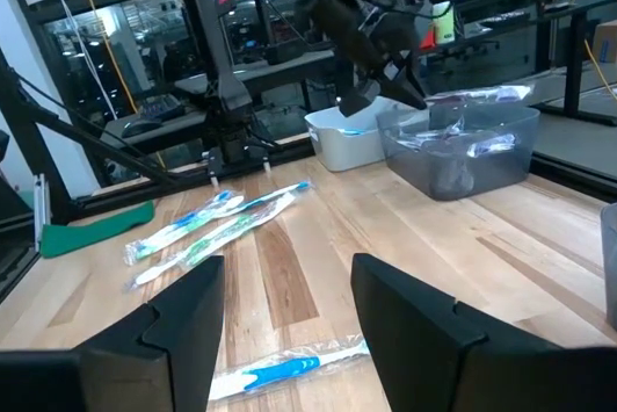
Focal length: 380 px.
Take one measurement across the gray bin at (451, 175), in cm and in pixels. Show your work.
True span ≈ 19.4 cm
Edges: (385, 152), (531, 152)
Span in the image = 531 − 385 = 146 px
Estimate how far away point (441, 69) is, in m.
3.721
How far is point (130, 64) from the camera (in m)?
3.516
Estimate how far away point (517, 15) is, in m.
2.337
